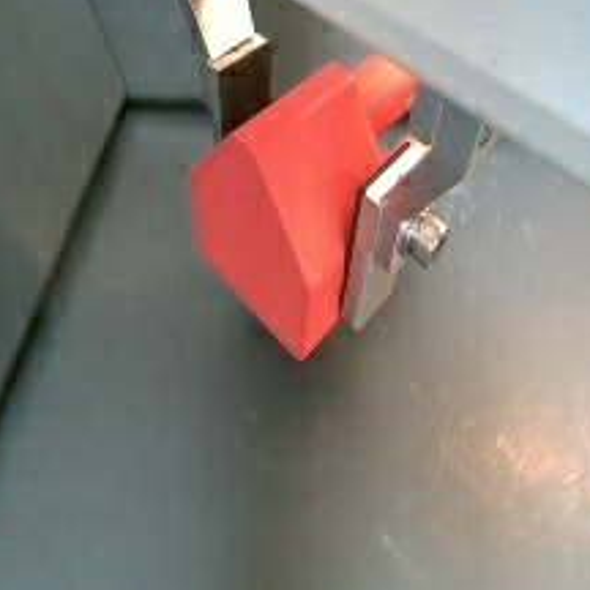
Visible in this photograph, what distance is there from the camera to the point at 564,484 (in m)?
0.139

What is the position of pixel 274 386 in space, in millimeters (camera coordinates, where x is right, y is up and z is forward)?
(-8, -25, 154)

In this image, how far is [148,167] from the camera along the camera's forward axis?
0.719 feet

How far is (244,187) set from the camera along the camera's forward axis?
0.414ft

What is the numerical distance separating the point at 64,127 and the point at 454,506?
203mm

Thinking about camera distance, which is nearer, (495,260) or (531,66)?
(531,66)

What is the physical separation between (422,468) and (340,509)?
0.030m

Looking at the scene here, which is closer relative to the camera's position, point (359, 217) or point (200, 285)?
point (359, 217)

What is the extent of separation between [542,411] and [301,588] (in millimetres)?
97

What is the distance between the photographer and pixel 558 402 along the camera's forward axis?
0.509 ft

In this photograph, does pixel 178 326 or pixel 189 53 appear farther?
pixel 189 53

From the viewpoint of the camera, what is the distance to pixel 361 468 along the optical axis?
139 millimetres

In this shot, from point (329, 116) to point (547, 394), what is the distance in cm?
10.8

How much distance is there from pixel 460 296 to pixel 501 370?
1.14 inches

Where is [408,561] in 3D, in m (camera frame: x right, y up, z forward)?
(0.033, -0.059, 0.125)

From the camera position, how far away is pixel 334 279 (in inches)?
5.17

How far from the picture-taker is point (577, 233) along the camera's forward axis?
20.3 cm

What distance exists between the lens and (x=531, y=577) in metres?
0.124

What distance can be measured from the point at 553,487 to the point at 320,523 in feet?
0.247

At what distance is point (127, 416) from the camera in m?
0.145

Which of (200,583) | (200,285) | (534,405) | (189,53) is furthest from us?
(189,53)

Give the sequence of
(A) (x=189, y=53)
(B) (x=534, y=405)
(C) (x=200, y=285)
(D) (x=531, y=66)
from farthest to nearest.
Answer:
1. (A) (x=189, y=53)
2. (C) (x=200, y=285)
3. (B) (x=534, y=405)
4. (D) (x=531, y=66)

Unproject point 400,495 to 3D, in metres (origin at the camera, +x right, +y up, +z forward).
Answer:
(0.033, -0.048, 0.135)
